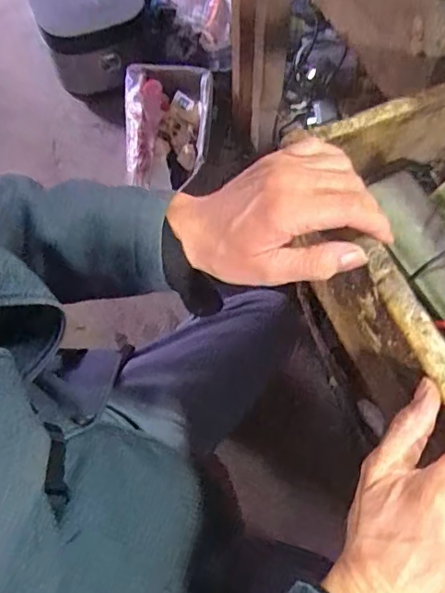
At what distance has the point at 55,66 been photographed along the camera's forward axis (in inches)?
50.40

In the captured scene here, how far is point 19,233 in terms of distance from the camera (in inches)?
16.14

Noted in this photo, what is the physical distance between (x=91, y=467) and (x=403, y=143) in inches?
14.69

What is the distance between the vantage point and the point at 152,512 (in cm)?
46.5

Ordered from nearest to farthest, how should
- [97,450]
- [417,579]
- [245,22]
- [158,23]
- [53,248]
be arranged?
[417,579] → [53,248] → [97,450] → [245,22] → [158,23]

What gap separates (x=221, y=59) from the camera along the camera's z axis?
120.7 centimetres

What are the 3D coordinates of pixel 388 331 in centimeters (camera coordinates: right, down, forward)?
(11.0, 2.3, 35.5)

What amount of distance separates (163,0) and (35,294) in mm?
1233

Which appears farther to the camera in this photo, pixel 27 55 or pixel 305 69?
pixel 27 55

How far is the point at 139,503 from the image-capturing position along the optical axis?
458 millimetres

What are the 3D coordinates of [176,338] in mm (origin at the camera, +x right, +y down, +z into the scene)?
(-51, 46, 601)

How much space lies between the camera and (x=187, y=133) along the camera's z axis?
3.713 ft

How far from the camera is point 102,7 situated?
1.13 metres

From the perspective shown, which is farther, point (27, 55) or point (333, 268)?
point (27, 55)

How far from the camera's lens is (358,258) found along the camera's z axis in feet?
1.14

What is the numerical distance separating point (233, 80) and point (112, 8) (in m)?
0.30

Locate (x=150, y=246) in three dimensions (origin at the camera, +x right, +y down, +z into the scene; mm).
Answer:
(-52, -37, 387)

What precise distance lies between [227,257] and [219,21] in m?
1.00

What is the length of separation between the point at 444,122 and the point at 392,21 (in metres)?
0.12

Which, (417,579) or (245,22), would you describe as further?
(245,22)

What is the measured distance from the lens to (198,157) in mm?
1096

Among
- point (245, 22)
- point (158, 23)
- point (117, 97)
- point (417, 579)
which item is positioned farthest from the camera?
point (158, 23)

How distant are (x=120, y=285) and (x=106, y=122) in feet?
3.22
